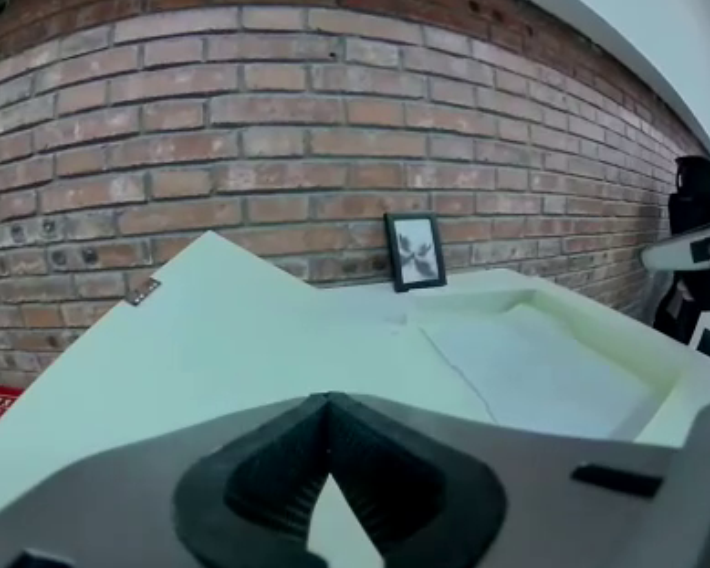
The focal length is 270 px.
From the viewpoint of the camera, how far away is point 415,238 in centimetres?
53.2

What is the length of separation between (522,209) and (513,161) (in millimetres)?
123

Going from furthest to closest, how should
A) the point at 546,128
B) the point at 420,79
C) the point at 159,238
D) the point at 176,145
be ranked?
the point at 546,128, the point at 420,79, the point at 159,238, the point at 176,145

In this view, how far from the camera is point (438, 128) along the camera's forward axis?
504mm

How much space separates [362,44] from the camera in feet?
1.32

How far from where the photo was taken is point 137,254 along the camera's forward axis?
0.41 meters

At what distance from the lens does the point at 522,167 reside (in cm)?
59.9

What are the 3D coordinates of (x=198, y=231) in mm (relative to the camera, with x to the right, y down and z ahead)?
(-274, -89, 429)

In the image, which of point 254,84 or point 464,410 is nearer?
point 464,410

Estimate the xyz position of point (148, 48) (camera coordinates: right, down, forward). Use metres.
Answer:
(-0.347, -0.400, 0.291)

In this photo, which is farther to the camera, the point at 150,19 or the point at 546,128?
the point at 546,128

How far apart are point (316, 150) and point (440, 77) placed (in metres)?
0.31

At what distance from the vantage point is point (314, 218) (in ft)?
1.60

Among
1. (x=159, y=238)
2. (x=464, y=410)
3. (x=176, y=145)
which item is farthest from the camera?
(x=159, y=238)

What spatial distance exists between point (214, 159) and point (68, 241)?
32.9 cm

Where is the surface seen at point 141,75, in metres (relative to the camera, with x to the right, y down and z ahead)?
(-0.358, -0.350, 0.306)

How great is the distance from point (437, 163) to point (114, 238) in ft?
2.11

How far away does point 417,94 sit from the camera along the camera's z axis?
46.6 centimetres

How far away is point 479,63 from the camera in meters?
0.48

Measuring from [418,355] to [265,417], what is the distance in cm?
26.7

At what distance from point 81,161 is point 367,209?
0.55 metres

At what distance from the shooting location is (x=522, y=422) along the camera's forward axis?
0.748 ft

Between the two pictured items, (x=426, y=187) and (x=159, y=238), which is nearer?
(x=159, y=238)
